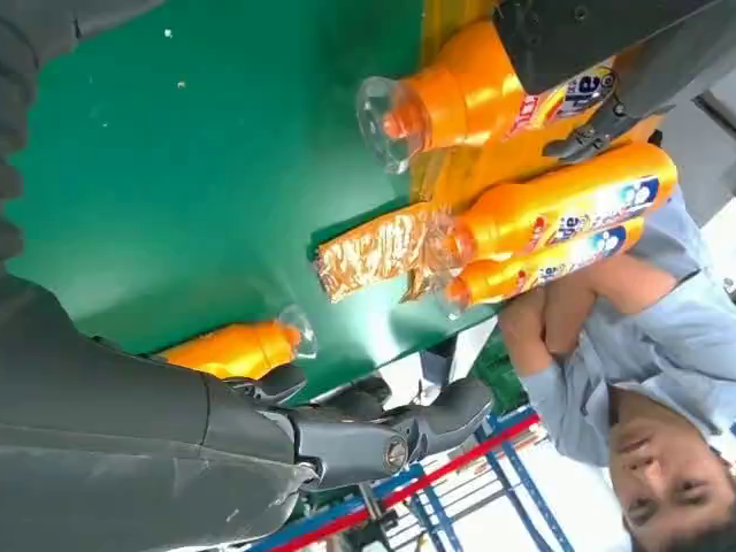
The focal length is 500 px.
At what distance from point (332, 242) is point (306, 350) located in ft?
0.413

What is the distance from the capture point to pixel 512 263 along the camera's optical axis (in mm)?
587

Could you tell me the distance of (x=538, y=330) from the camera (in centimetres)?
87.8

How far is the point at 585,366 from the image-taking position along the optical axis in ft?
2.738

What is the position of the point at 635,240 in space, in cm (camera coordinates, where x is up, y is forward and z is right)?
(4.5, 64.1, 34.5)

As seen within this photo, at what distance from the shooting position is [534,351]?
0.882 metres

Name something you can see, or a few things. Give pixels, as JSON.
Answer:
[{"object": "orange bottle", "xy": [457, 97]}]

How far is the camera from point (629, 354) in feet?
2.529

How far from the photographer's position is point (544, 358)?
0.878m

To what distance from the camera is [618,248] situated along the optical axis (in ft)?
2.071

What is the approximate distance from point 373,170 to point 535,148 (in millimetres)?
183

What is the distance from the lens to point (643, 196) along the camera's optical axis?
53.5cm

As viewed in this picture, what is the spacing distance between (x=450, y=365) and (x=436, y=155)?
1.804 ft

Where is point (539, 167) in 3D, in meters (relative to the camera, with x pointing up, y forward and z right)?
(0.116, 0.532, 0.183)
